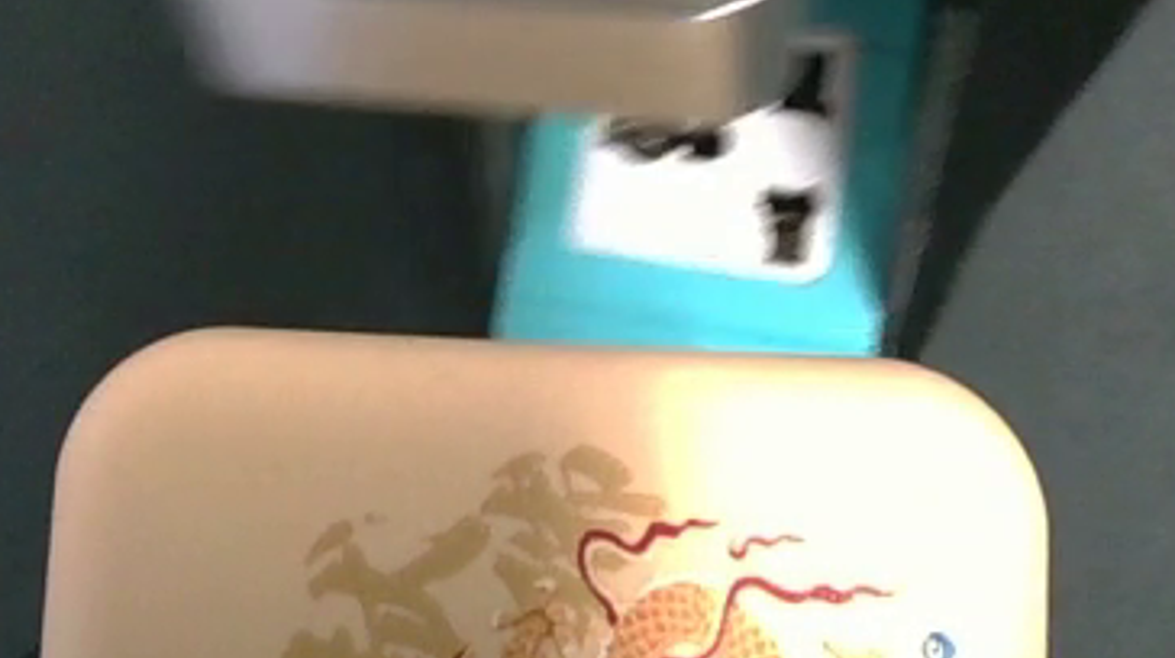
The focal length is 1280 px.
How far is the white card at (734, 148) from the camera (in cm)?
16.6
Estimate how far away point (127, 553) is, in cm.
7.8
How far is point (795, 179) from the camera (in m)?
0.165
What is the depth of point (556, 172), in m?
0.172
